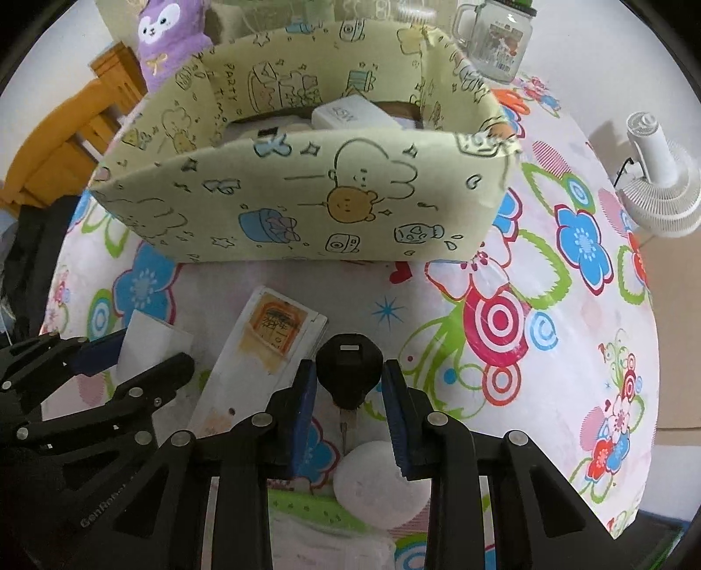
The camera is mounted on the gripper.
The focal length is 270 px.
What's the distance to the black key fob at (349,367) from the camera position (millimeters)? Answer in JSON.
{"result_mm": 117}
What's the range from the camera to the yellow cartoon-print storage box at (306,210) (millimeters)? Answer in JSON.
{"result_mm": 106}
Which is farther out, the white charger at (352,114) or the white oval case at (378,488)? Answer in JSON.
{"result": "white charger"}
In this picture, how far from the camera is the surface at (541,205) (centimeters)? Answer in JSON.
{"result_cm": 17.7}
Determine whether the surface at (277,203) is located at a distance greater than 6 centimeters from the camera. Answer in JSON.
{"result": true}
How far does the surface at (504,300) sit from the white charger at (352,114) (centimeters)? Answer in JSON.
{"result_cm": 16.5}
